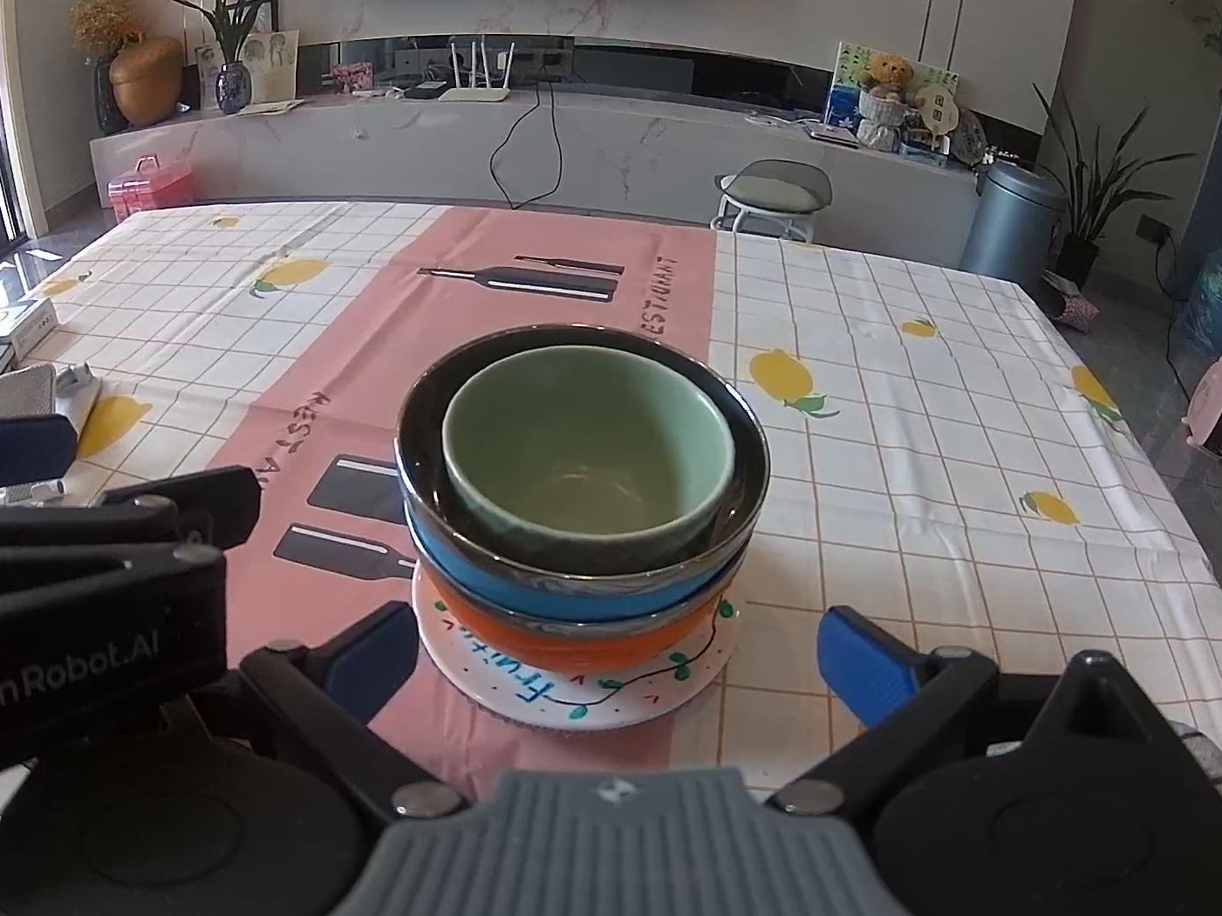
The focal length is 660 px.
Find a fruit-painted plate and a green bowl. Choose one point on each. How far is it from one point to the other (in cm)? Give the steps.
Fruit-painted plate: at (531, 696), depth ≈ 24.8 cm
Green bowl: at (589, 460), depth ≈ 25.6 cm
Offset in the image plane ≈ 9.7 cm
Depth offset = 25.6 − 24.8 = 0.8 cm
Straight-line distance = √(offset in the image plane² + depth offset²) = √(9.7² + 0.8²) = 9.7 cm
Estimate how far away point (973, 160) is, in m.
1.646
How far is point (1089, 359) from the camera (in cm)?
146.6
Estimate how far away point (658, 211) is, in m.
1.768
